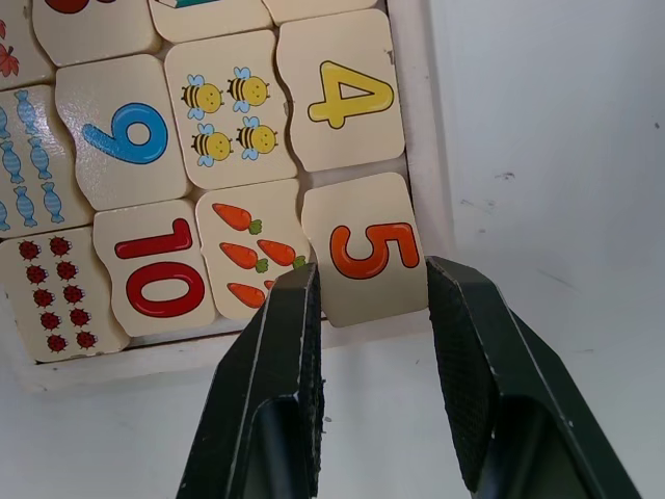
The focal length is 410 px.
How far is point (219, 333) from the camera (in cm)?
12.0
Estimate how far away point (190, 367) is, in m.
0.120
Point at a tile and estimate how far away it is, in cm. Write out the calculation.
Pixel: (358, 222)
Edges: (349, 182), (381, 317)
Span in pixels = √((381 - 349)² + (317 - 182)²) = 139 px
Real span ≈ 3.5 cm
Depth = focal length · real span / span in pixels = 410 · 3.5 / 139 = 10.3 cm
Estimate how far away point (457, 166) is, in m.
0.106
